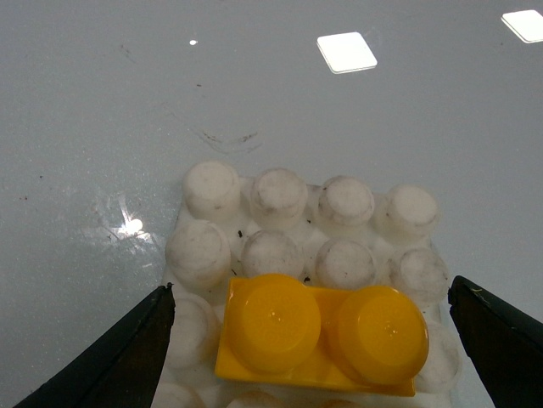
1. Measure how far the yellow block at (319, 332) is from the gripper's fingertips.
16 mm
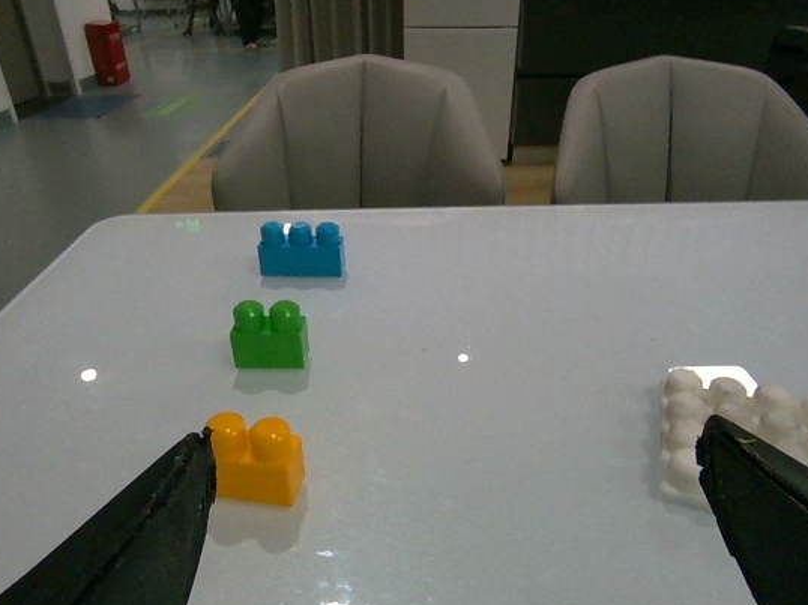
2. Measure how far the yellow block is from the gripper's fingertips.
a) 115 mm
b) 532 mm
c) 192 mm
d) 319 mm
d
